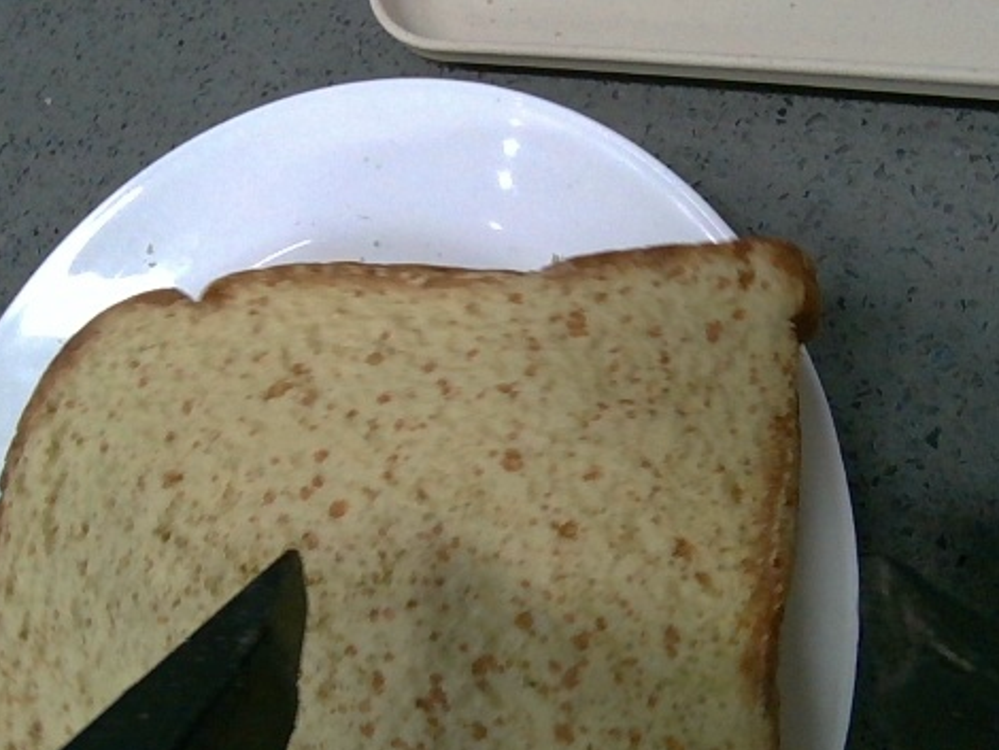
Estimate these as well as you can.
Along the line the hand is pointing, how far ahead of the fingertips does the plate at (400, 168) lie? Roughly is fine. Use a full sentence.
The approach-axis offset between the TCP and the plate at (400, 168) is 0.12 m.
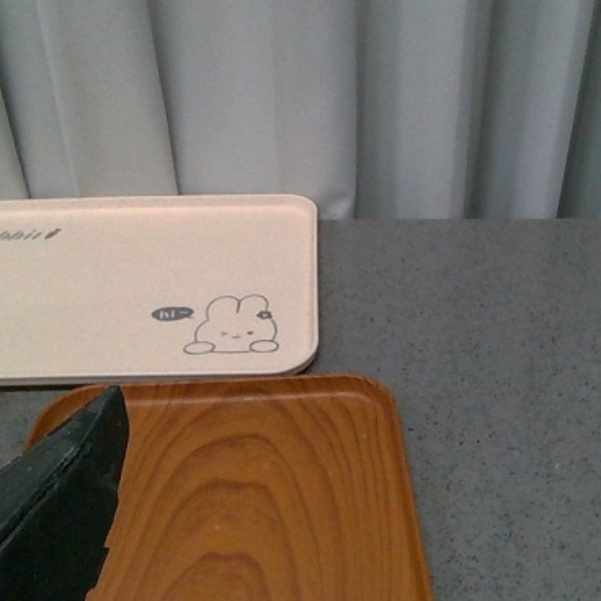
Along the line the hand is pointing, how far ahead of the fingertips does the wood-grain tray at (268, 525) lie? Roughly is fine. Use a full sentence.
The approach-axis offset between the TCP and the wood-grain tray at (268, 525) is 0.15 m.
